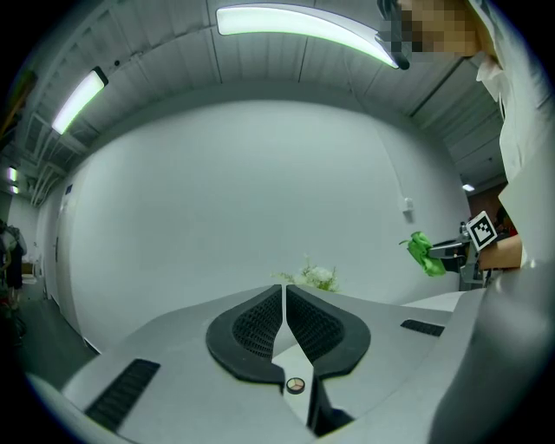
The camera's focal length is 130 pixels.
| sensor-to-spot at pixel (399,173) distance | 27.9 inches |
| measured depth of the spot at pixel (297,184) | 24.4 inches |
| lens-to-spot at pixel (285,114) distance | 28.4 inches |
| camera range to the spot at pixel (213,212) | 22.2 inches |
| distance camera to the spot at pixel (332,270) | 21.7 inches |
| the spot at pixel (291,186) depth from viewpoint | 24.2 inches |
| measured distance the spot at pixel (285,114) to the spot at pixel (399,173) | 35.0 inches |
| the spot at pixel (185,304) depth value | 18.3 inches |
